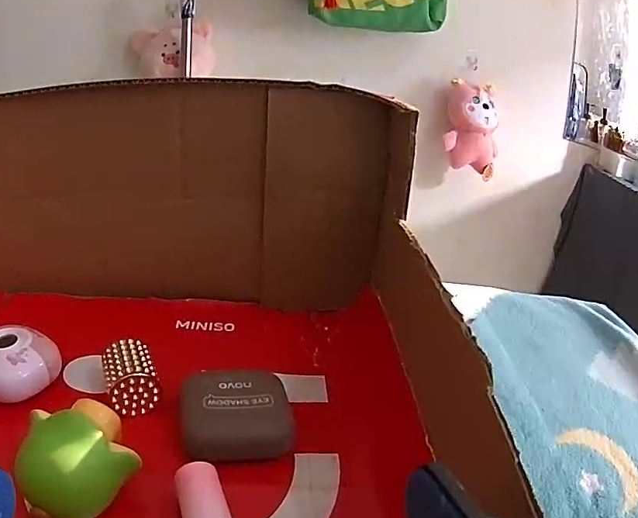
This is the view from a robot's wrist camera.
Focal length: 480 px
Input: Would you say the studded cylinder at (132,375) or the spot at (494,264) is farther from the camera?
Output: the spot at (494,264)
Input: Relative to the camera, is the spot at (61,212) farther off than the spot at (439,371)? (yes/no)
Output: yes
Input: How much distance lies between the studded cylinder at (132,375) and the spot at (501,202), point to point?
Output: 1297 mm
Input: Please report the distance between the lens and the spot at (536,281).
Output: 1432 mm
Input: What is the distance between the camera and the spot at (265,56)?
Output: 1095 mm
Input: how far between the spot at (439,371) and the spot at (552,116)
Output: 1318 mm
Input: the camera and the spot at (501,202) less than 700 mm apart? (yes/no)
Output: no
